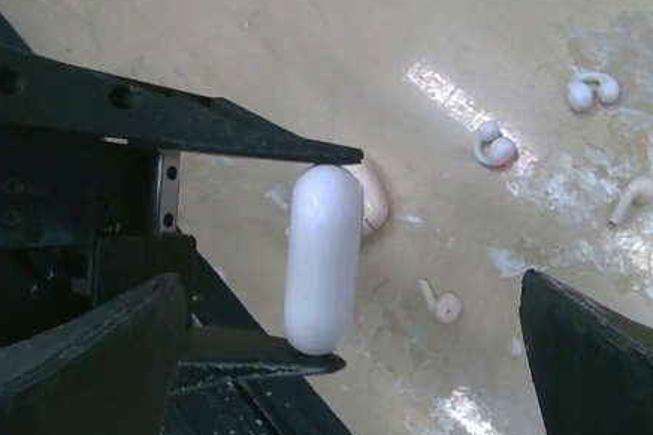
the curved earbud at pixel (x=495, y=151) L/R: right
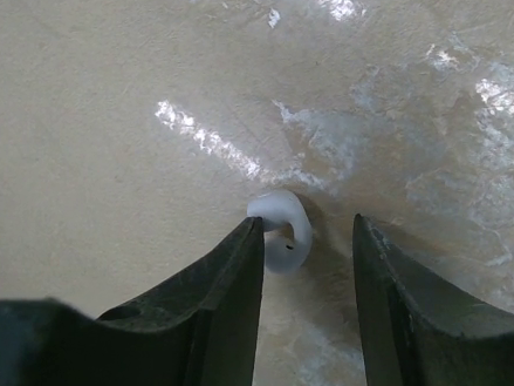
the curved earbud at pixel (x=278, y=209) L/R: left
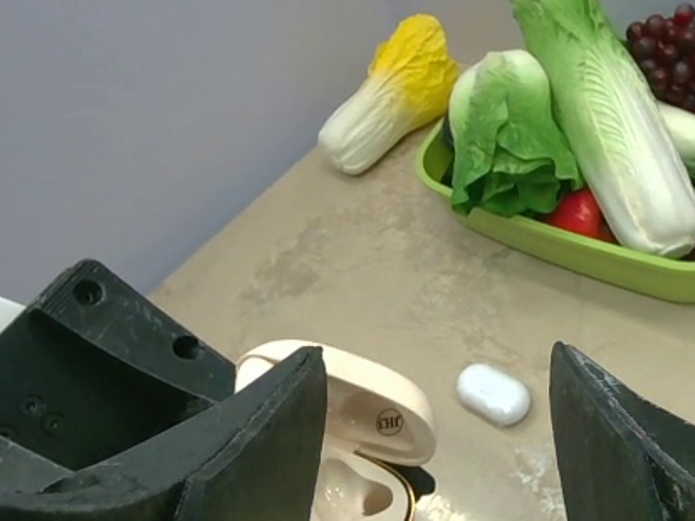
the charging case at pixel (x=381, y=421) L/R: left
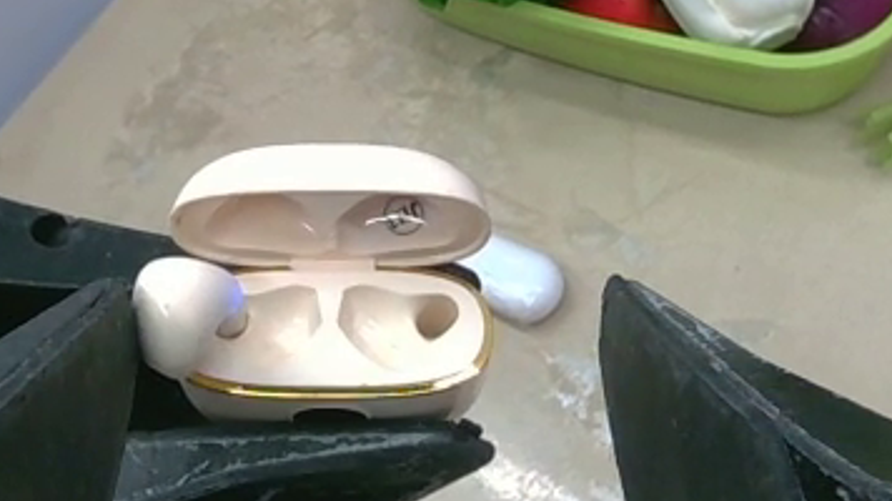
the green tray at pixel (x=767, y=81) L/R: right
